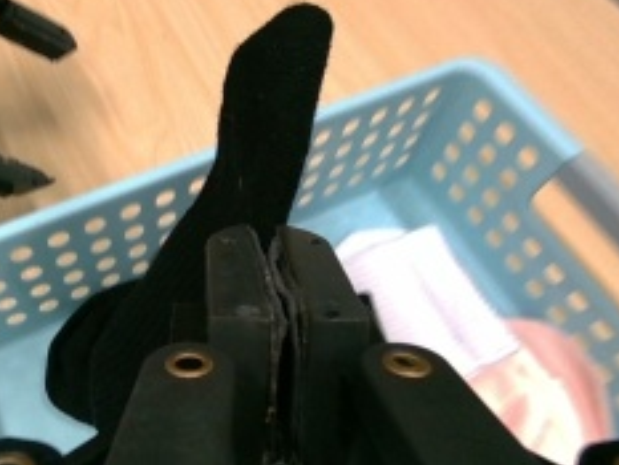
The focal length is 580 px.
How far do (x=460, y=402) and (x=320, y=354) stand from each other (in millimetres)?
19

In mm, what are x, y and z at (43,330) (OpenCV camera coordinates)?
(-125, 46, 255)

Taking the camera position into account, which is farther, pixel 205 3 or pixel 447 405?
pixel 205 3

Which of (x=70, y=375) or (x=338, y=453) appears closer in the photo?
(x=338, y=453)

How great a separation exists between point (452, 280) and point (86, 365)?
0.167 metres

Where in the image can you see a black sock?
(253, 168)

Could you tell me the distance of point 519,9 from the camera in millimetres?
437

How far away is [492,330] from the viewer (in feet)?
0.860

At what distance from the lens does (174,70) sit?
0.355m

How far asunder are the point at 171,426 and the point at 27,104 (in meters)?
0.321

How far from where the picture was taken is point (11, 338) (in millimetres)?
247

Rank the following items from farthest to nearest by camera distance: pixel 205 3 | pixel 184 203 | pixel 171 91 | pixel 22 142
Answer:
pixel 205 3, pixel 171 91, pixel 22 142, pixel 184 203

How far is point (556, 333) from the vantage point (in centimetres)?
28.8

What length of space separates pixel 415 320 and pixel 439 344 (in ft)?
0.046

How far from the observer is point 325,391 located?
0.259 ft

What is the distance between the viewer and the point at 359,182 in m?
0.313

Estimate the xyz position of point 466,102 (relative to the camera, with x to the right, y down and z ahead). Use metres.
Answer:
(0.071, -0.061, 0.285)

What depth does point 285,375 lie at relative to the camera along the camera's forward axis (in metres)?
0.083
